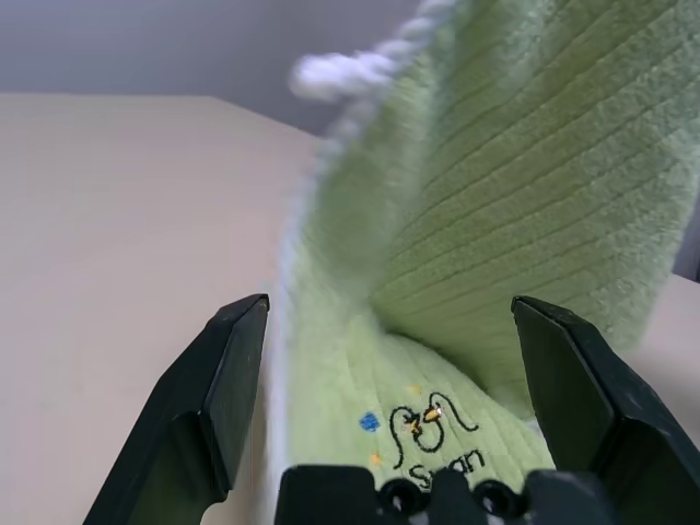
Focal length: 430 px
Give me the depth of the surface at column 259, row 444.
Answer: Approximately 24.5 centimetres.
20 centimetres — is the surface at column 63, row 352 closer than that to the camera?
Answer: No.
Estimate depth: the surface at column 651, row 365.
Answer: Approximately 42.1 centimetres.
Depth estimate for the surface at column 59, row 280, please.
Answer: Approximately 34.1 centimetres.
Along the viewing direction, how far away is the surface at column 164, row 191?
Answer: Approximately 53.1 centimetres.
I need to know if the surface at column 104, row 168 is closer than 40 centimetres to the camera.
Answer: No.
